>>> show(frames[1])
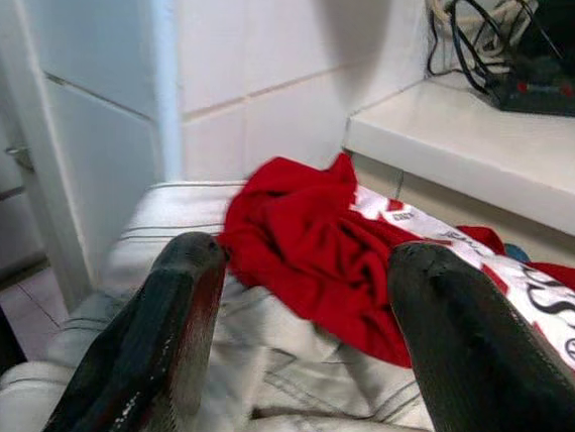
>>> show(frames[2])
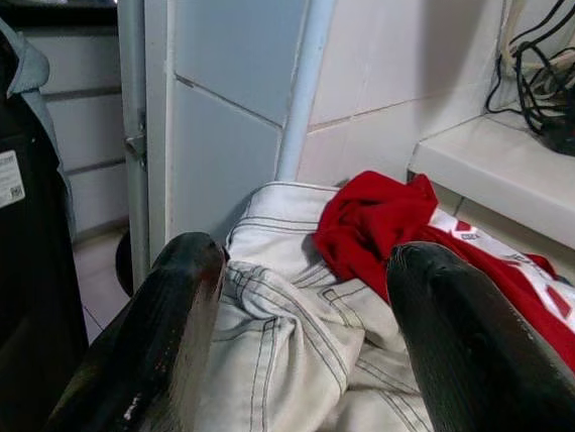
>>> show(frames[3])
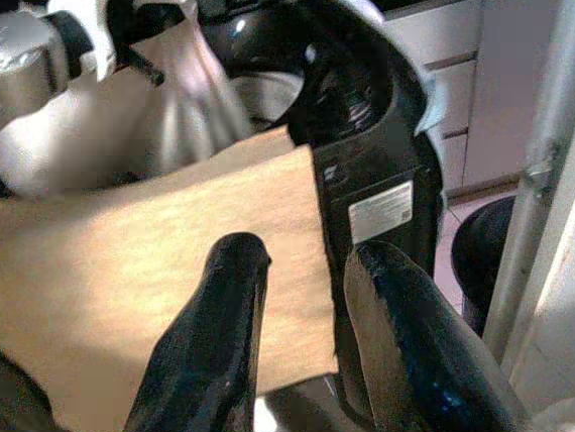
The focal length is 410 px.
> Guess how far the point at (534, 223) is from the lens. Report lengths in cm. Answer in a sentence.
Measured from the camera, the point at (534, 223) is 38.8 cm away.
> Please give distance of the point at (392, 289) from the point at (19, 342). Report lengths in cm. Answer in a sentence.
Taking depth into account, the point at (392, 289) and the point at (19, 342) are 43.8 cm apart.
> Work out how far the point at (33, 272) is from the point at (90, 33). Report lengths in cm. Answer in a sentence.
The distance from the point at (33, 272) to the point at (90, 33) is 21.1 cm.
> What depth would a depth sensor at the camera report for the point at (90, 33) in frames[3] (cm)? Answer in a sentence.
From the lens, the point at (90, 33) in frames[3] is about 29.0 cm away.
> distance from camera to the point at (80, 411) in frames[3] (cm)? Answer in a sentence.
The point at (80, 411) in frames[3] appears at a camera distance of 46.4 cm.
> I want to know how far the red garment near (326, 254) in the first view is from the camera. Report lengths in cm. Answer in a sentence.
Looking through the camera, the red garment near (326, 254) in the first view is about 23.3 cm away.
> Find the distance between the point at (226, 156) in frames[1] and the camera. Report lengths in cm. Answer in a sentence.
The scene depth at the point at (226, 156) in frames[1] is 28.6 cm.
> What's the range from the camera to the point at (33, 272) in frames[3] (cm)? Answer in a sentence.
The distance between the lens and the point at (33, 272) in frames[3] is 35.3 cm.
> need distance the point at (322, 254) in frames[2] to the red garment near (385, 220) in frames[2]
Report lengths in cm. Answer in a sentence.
In the real scene, the point at (322, 254) in frames[2] and the red garment near (385, 220) in frames[2] are separated by 5.3 cm, point to point.
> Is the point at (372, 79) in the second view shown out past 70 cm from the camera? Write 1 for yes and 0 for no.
0
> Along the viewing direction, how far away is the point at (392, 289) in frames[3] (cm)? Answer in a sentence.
From the lens, the point at (392, 289) in frames[3] is about 7.7 cm away.
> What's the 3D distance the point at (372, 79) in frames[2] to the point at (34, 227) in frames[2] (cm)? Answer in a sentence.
The vector from the point at (372, 79) in frames[2] to the point at (34, 227) in frames[2] has a length of 34.6 cm.
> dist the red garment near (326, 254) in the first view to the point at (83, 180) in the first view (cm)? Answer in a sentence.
In the real scene, the red garment near (326, 254) in the first view and the point at (83, 180) in the first view are separated by 21.8 cm, point to point.
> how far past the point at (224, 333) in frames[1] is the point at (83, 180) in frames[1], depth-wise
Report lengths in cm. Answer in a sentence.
How much farther the point at (83, 180) in frames[1] is than the point at (224, 333) in frames[1] from the camera: 11.5 cm.
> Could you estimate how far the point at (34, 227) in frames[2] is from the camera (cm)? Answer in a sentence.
Judging by eye, the point at (34, 227) in frames[2] is 39.4 cm from the camera.
